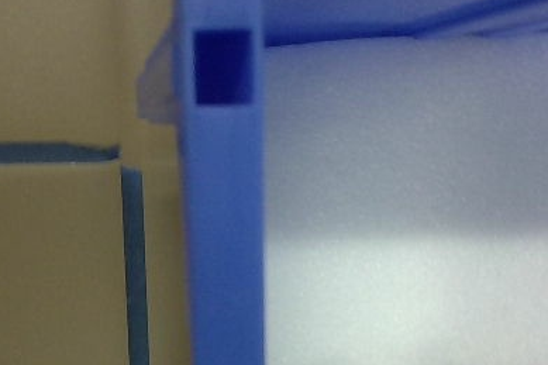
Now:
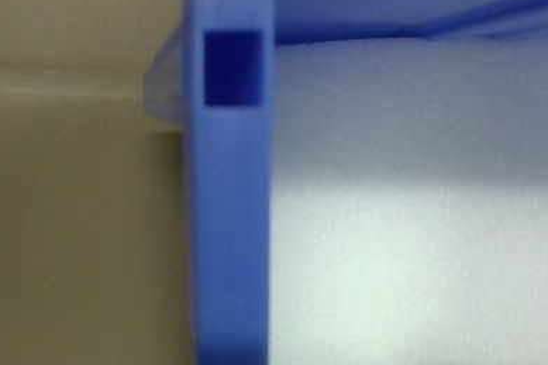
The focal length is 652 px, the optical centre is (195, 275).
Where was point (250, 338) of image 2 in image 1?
moved
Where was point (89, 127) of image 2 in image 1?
out of view
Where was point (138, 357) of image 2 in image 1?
out of view
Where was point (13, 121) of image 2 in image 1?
out of view
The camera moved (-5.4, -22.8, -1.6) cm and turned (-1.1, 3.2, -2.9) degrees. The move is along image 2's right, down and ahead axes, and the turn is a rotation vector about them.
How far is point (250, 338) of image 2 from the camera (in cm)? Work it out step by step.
Same point in image 1: it moved, so can't triangulate
Estimated depth ~ 10.3 cm
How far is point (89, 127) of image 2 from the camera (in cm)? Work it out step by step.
Same point in image 1: out of view, so can't triangulate
Estimated depth ~ 26.0 cm
